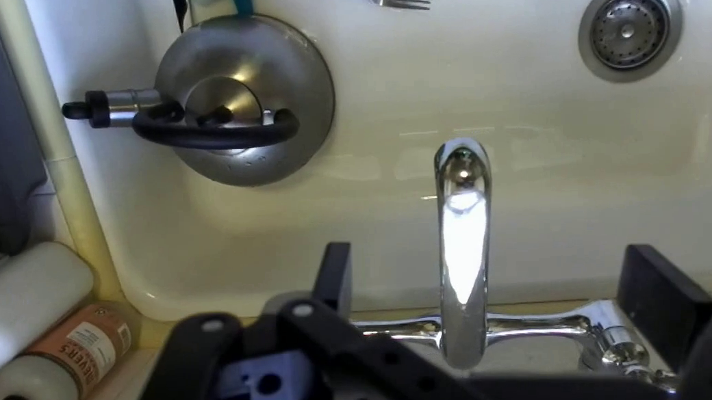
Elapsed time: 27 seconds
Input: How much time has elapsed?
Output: 27 seconds
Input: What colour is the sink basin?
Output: The sink basin is white or off-white.
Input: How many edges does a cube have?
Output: 12 edges
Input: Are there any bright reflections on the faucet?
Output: Yes, there is a strong white glare along the faucet's shiny surface.
Input: Check: the spout @ (464, 248) nearer than 10 centimeters to camera? Return JSON.
Output: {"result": false}
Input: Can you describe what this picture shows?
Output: It is a view looking down at a light-coloured sink with a metal kettle in it, a shiny faucet, a drain, and parts of a dark gripper along the bottom edge.
Input: What's the distance from my viewpoint to pixel (213, 244)? (in cm) Return JSON.
Output: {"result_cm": 65.4}
